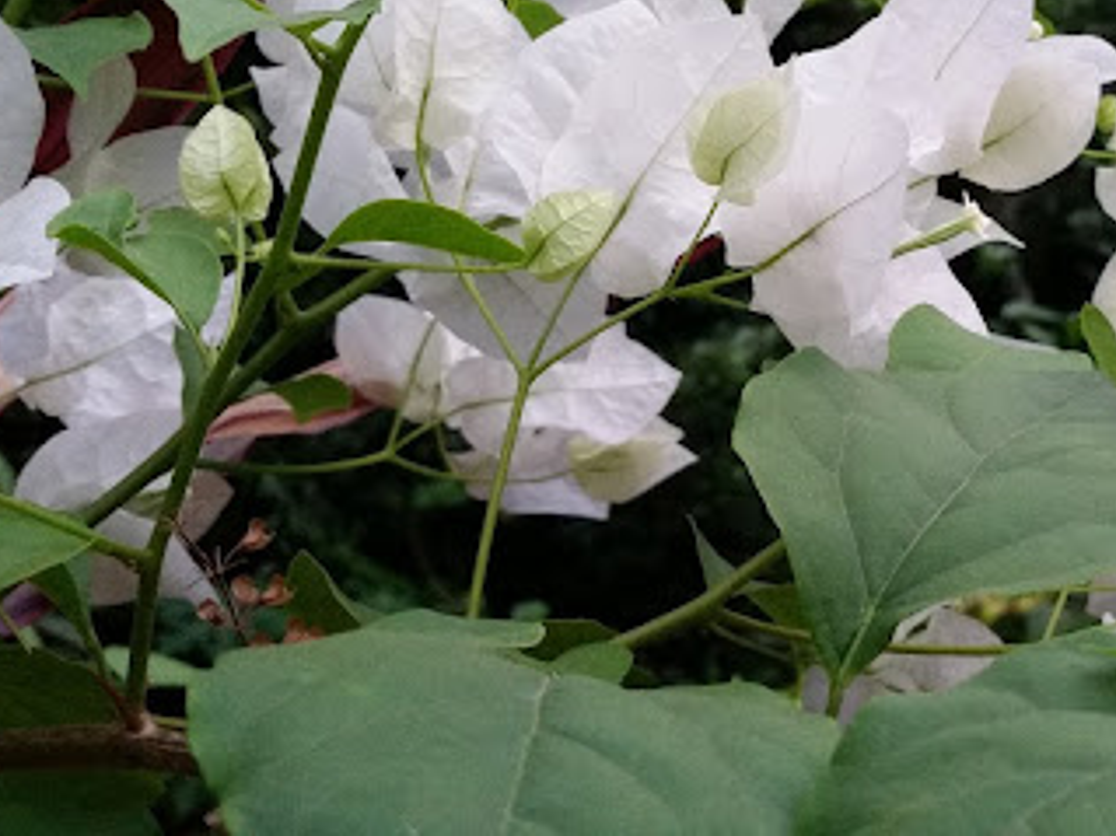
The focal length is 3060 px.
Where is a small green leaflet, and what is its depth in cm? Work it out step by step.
Location: (425, 232)
Edge pixels: (344, 218), (519, 250)
Span in pixels = √((519 − 344)² + (250 − 218)²) = 178 px
Actual span ≈ 2.2 cm
Depth = focal length × actual span / span in pixels = 3060 × 2.2 / 178 = 37.8 cm
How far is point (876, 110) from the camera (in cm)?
41.9
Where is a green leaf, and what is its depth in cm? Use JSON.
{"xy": [953, 480], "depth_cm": 38.3}
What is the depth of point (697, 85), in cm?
41.4
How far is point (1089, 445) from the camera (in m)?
0.391
